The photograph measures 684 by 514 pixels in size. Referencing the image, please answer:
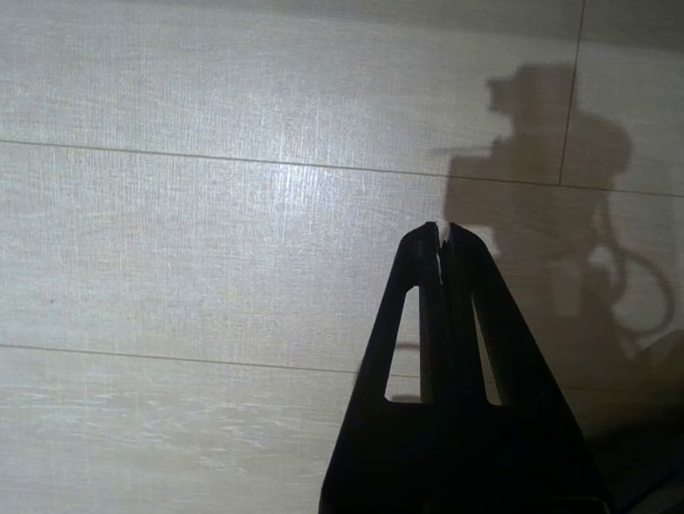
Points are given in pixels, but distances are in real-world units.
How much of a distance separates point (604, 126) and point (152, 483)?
568 millimetres

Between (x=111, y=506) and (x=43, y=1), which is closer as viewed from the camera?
(x=43, y=1)

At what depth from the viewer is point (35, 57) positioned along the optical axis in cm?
50.1

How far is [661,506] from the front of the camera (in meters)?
0.317

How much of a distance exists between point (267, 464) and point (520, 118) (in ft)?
1.377

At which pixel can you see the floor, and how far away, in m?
(109, 209), 0.523 m

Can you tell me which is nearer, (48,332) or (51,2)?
(51,2)

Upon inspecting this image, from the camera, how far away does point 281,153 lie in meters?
0.497

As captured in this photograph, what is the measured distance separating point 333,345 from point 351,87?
241 millimetres

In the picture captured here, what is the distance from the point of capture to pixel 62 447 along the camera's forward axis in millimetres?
582

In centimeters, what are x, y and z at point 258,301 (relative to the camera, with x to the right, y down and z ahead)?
(-7.8, 4.2, 52.8)

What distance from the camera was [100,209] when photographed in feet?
1.719

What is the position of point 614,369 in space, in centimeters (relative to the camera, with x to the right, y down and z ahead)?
(26.9, 11.0, 51.1)

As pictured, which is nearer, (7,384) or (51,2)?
(51,2)

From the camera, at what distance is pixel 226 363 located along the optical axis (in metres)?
0.545

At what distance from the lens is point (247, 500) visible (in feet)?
1.887

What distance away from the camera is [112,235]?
52.8 centimetres

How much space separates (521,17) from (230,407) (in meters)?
0.454
